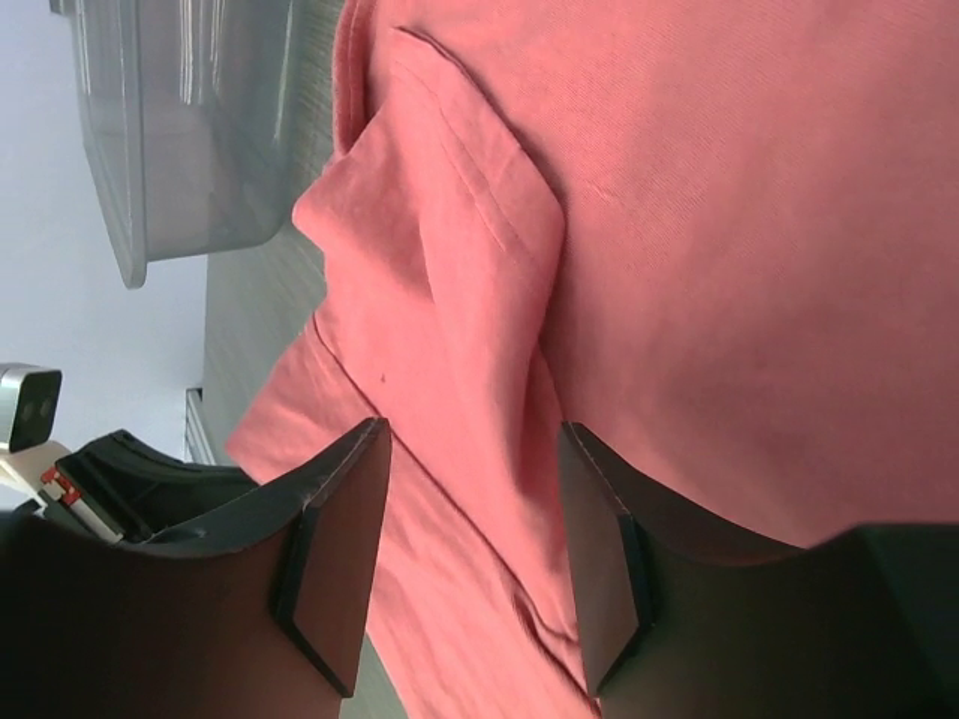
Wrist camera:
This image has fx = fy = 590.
Query: If the robot grabbed at the view's centre and missed the tray @ (180, 120), on which side of the tray @ (180, 120) did that attempt land, left or right?
Result: right
Query: To centre the tray @ (180, 120) in a zoomed-in view, which direction should the view window pan, right or left?
Result: left
